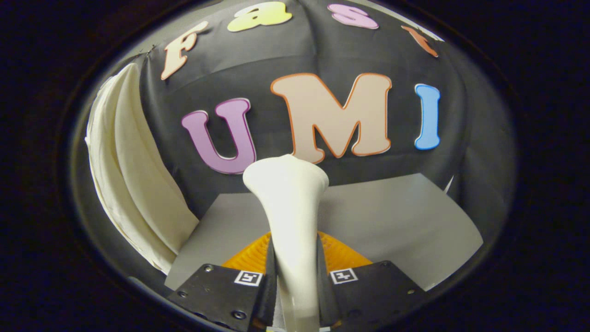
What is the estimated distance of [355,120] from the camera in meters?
0.363

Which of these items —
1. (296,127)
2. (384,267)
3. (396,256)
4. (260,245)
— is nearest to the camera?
(384,267)

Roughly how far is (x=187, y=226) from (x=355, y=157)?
47.4 centimetres

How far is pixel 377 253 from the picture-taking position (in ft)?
0.546

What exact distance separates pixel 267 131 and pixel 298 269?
1.242 feet

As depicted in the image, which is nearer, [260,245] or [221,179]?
[260,245]

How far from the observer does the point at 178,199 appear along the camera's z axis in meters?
0.191

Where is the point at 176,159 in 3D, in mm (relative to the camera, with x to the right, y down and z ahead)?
(-497, -47, 447)

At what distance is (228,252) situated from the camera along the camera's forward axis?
19.2cm

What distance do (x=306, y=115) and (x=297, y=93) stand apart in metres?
0.073

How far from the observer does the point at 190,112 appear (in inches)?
13.85

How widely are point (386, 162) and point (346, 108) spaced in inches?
9.43

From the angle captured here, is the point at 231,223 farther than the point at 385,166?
No

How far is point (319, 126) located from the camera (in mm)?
378

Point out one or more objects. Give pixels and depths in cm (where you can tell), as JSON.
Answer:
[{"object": "grey worktop", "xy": [405, 221], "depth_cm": 21.2}, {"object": "white garment steamer", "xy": [290, 216]}]

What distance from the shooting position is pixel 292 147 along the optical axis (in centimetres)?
41.4

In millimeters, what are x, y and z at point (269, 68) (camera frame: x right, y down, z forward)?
(-78, -310, 297)

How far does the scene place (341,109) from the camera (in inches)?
13.82
